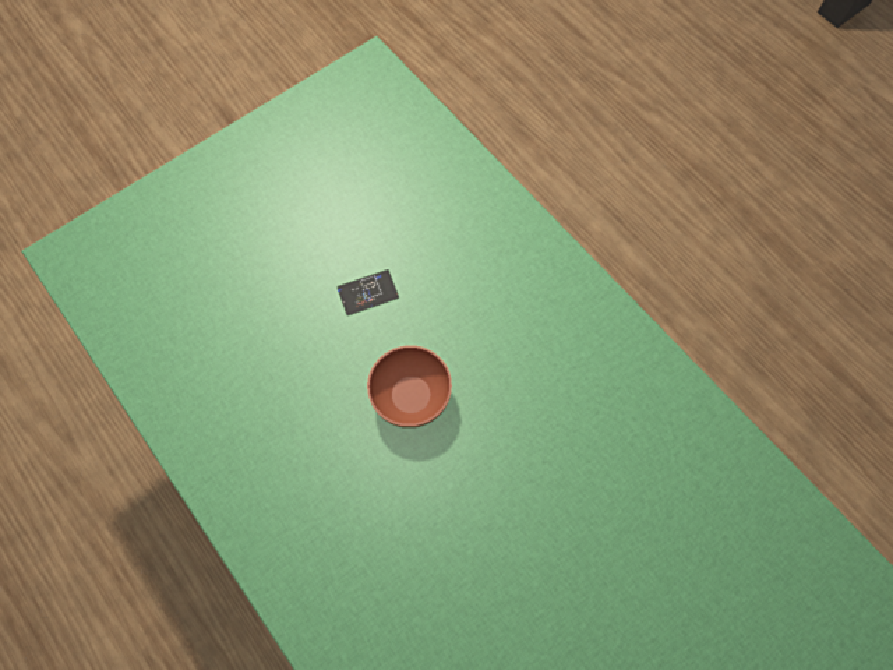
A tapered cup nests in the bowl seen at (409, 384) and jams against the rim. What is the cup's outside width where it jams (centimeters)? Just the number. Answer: 11.2
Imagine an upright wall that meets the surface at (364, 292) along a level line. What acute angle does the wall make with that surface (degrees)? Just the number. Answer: 90
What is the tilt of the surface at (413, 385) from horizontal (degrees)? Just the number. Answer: 0
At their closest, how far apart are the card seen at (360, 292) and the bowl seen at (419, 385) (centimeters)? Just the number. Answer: 10.1
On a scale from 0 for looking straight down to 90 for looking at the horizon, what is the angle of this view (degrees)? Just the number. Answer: 22
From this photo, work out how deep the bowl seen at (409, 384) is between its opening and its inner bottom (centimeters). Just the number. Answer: 4.6
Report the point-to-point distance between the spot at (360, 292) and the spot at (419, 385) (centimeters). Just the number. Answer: 17.9
